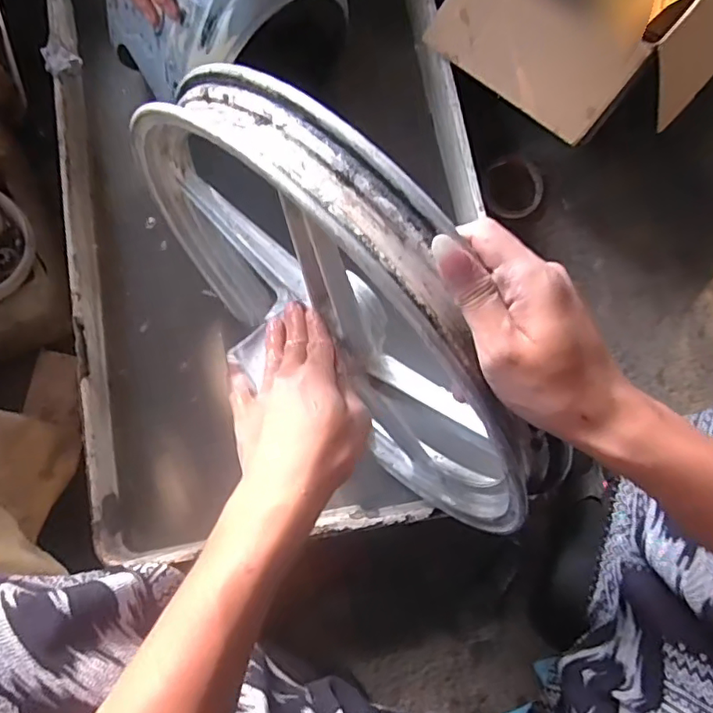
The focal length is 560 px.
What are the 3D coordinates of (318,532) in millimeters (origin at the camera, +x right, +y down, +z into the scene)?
(-41, 180, 577)

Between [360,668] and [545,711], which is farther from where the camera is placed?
[360,668]

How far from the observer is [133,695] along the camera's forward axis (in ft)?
0.90

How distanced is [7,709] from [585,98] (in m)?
0.74

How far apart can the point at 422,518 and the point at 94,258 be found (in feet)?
1.62

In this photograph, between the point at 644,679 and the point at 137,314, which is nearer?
the point at 644,679

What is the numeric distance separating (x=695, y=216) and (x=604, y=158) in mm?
149

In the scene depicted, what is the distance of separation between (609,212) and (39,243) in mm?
771

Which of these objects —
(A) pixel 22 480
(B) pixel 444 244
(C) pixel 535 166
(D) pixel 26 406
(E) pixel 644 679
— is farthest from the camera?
(C) pixel 535 166

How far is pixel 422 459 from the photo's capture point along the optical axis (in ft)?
1.95

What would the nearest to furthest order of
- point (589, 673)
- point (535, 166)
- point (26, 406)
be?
point (589, 673), point (26, 406), point (535, 166)

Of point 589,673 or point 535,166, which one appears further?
point 535,166

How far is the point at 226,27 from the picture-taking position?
0.56 metres

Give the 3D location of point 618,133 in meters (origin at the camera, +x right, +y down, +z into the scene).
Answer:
(0.366, -0.314, 0.810)

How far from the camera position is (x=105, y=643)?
329mm

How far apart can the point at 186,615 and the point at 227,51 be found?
20.85 inches

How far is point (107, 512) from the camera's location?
1.973ft

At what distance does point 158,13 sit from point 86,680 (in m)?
0.59

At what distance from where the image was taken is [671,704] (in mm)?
380

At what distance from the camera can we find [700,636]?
0.37 metres

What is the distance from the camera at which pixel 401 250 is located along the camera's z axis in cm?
30.5

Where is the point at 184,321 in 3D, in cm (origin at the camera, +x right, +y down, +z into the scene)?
(-21.1, -4.3, 67.8)

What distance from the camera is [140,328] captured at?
2.189ft
